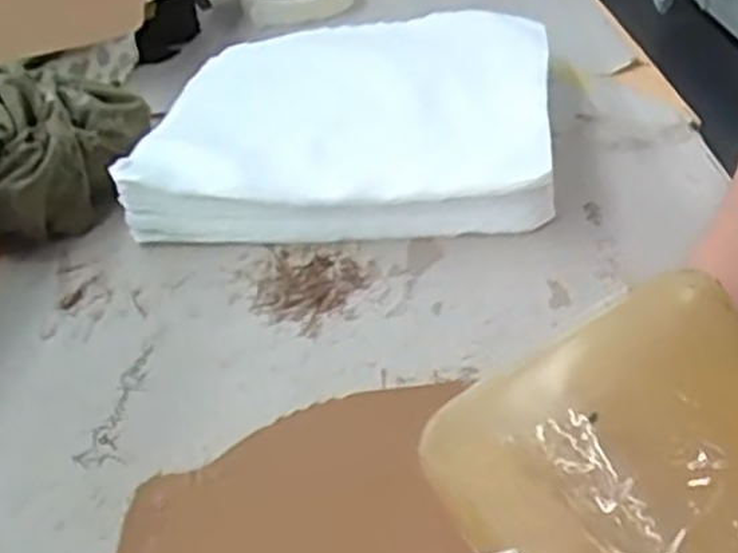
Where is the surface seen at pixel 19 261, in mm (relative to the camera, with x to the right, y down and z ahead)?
(-168, -7, 448)

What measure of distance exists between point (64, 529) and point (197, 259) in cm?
16.2

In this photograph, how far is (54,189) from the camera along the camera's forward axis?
457mm

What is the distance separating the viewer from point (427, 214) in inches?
16.58

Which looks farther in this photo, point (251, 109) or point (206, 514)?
point (251, 109)

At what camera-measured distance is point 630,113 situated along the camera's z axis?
1.720 feet

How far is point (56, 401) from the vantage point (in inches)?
14.17

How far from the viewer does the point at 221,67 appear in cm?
55.4

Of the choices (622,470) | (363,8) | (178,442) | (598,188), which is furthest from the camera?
(363,8)

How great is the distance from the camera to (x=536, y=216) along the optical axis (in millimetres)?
425

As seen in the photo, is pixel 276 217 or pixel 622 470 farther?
pixel 276 217

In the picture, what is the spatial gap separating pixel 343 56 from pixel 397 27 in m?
0.054

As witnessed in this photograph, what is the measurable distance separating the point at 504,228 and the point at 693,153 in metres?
0.132

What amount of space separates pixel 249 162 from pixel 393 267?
92 millimetres

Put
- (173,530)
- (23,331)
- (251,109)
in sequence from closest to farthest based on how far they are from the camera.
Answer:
1. (173,530)
2. (23,331)
3. (251,109)

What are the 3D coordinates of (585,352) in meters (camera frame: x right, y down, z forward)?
(0.036, 0.013, 0.145)

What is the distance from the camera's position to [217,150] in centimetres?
45.7

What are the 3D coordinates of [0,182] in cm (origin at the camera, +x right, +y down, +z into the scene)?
(-17.5, -4.5, 44.4)

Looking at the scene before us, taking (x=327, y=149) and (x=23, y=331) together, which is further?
(x=327, y=149)

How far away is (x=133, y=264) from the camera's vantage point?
439 mm

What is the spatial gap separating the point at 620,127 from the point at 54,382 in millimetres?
333

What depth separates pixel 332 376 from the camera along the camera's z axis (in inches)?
14.09

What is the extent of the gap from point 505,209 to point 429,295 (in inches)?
2.36
